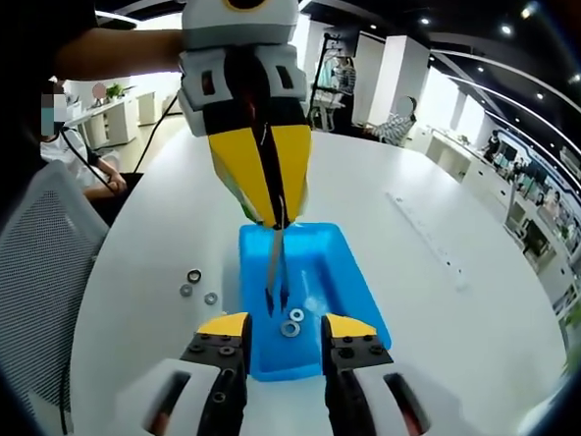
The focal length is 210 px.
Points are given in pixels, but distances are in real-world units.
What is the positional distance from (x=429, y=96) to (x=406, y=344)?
517.0cm

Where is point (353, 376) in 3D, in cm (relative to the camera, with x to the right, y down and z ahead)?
(2.2, 5.5, 5.4)

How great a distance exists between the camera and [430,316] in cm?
21.8

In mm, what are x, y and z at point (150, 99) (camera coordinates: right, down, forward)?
(-2586, -2219, 2737)

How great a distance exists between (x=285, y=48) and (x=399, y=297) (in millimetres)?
306

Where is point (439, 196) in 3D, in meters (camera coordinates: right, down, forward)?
(0.470, -0.069, 0.532)

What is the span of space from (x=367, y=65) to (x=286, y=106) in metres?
4.59

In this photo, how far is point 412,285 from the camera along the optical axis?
0.856 ft

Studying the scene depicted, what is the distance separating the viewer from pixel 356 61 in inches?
122.09

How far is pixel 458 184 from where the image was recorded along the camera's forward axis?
718 millimetres

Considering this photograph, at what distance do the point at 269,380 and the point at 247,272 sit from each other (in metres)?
0.11

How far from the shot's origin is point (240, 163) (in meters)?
0.09

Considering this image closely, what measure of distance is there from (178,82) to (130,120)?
1.59m

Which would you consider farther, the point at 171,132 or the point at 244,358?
the point at 171,132

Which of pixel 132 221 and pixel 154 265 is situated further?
pixel 132 221

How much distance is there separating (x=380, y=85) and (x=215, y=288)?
4.63 meters

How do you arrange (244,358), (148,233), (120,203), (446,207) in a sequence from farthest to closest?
(120,203), (446,207), (148,233), (244,358)

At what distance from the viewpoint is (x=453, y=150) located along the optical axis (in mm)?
2322

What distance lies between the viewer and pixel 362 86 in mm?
3452

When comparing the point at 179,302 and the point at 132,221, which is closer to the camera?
the point at 179,302

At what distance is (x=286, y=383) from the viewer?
0.15 meters

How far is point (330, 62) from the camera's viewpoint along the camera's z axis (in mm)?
1483

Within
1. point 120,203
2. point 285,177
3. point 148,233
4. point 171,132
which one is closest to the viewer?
point 285,177
